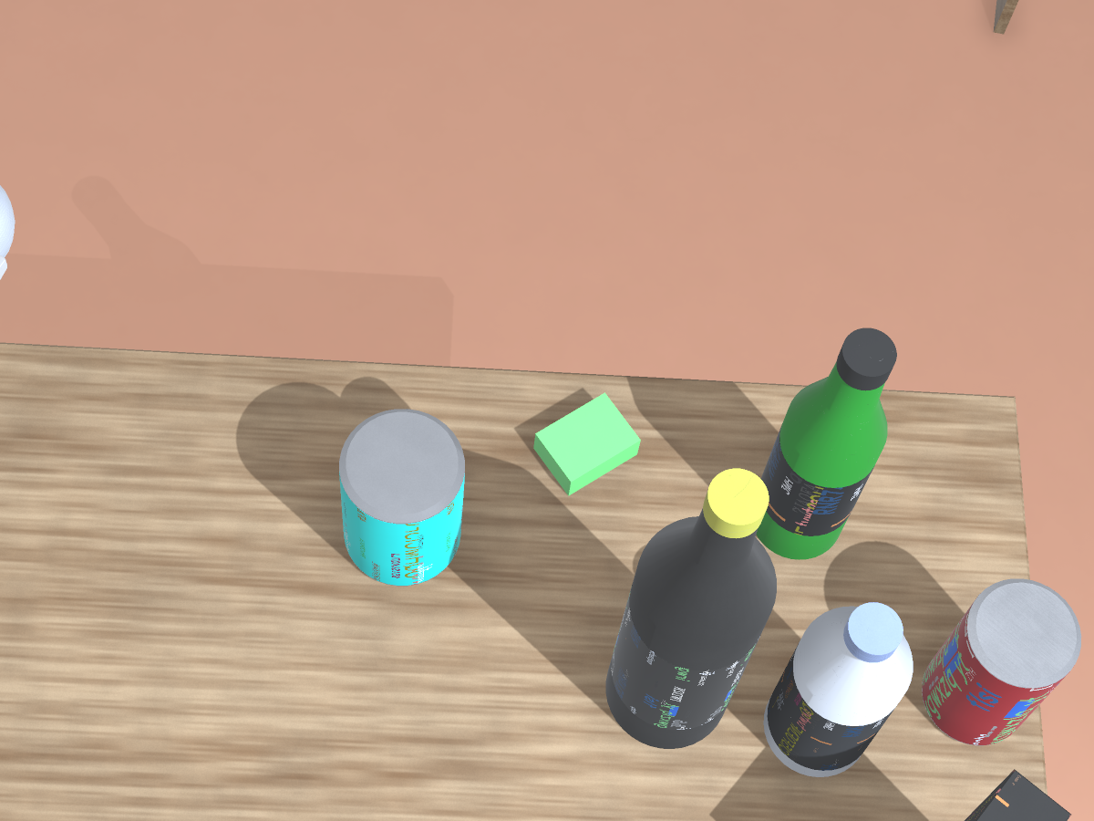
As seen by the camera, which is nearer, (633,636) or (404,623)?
(633,636)

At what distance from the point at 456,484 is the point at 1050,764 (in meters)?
1.260

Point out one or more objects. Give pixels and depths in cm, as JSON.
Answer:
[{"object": "block", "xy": [586, 443], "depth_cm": 130.2}, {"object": "can", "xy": [402, 496], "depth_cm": 118.3}]

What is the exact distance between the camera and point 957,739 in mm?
1248

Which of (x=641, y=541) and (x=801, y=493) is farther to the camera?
(x=641, y=541)

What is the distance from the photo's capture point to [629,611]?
1122 millimetres

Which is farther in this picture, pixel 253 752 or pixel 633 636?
pixel 253 752

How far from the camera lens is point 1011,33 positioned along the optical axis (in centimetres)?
266.9

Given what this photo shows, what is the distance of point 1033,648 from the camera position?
3.786 feet

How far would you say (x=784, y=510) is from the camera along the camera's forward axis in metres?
1.246

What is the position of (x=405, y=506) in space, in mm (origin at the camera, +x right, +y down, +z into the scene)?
(-82, 56, 1181)

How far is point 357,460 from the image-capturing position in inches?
46.91

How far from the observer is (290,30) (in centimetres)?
260.0

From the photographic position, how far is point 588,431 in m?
1.306

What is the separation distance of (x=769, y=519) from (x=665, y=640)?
0.690 ft

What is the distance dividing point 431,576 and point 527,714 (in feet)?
0.346

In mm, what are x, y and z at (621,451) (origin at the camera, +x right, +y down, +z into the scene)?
(48, 26, 1302)

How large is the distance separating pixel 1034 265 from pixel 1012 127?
20.3 centimetres
